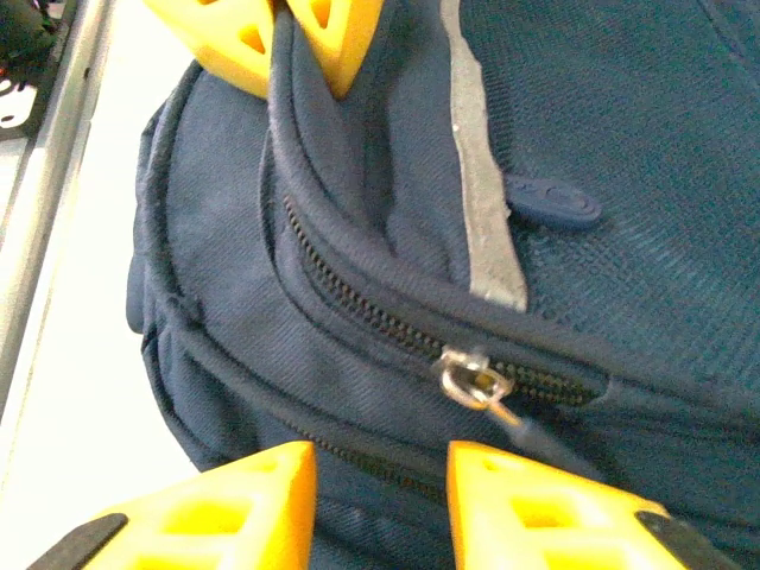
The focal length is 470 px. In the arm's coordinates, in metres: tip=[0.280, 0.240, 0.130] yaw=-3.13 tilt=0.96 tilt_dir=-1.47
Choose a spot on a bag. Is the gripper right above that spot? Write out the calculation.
Bag: pixel (252, 222)
Going straight down, the gripper lands at: (385, 469)
Error right in the picture ≈ -0.026 m
Error up in the picture ≈ 0.049 m
Picture right, in the arm's axes = (cos(yaw), sin(yaw)) = (cos(-3.13), sin(-3.13)) = (-1.000, -0.012)
Picture up, in the arm's axes = (-sin(yaw), cos(yaw)) = (0.012, -1.000)
Move = error right × picture right + error up × picture up = -0.026 × (-1.000, -0.012) + 0.049 × (0.012, -1.000) = (0.027, -0.049) m
New position = tip + move = (0.280, 0.240) + (0.027, -0.049) = (0.307, 0.191) m
Distance to move = √(0.027² + (-0.049)²) = 0.056 m
Lined up (within 0.02 m)? 0.056 ≥ 0.02, so no
